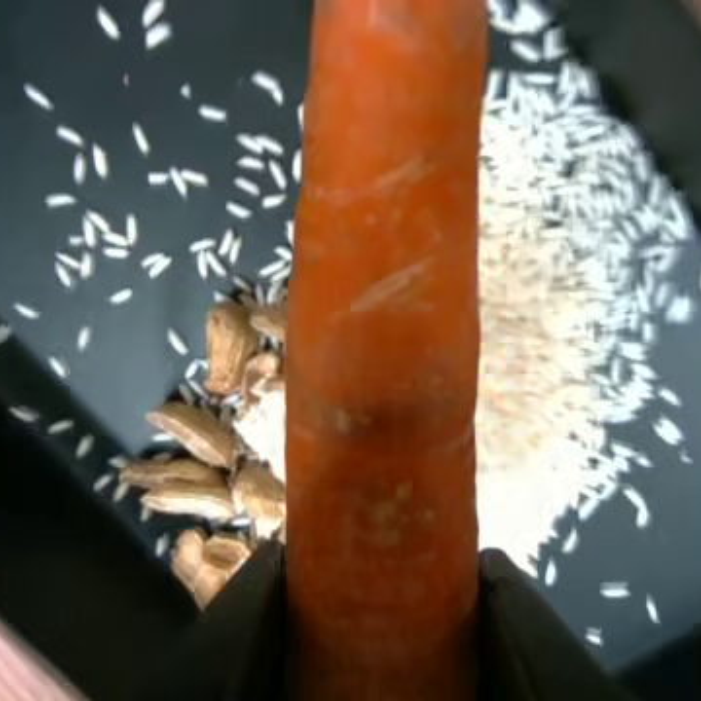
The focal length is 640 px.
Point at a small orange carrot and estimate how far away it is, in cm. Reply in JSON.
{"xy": [382, 333], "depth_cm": 7.1}
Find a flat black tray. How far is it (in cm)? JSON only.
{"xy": [0, 191], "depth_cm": 15.5}
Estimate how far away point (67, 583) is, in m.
0.167
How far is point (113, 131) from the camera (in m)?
0.147
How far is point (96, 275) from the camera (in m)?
0.158
